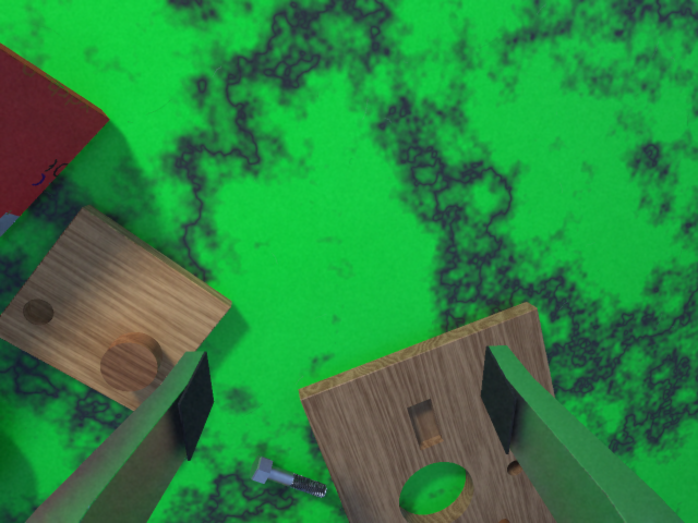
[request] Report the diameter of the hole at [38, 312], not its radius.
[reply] 1.3 centimetres
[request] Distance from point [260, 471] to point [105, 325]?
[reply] 11.4 centimetres
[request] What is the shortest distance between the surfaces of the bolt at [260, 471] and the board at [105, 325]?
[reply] 6.7 centimetres
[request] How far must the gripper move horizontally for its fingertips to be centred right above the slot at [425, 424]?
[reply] 9.6 centimetres
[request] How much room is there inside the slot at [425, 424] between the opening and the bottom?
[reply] 0.6 centimetres
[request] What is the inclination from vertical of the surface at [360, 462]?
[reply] 90 deg
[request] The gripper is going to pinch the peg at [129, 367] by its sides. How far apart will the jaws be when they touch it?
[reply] 2.5 centimetres
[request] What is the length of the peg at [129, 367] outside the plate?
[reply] 1.2 centimetres
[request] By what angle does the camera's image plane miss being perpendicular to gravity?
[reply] 18 deg
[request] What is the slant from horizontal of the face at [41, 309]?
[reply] 0 deg
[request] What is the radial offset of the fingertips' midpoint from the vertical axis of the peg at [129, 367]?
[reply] 9.5 centimetres
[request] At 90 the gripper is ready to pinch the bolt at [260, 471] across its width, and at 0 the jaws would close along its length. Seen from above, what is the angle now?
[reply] 31 deg
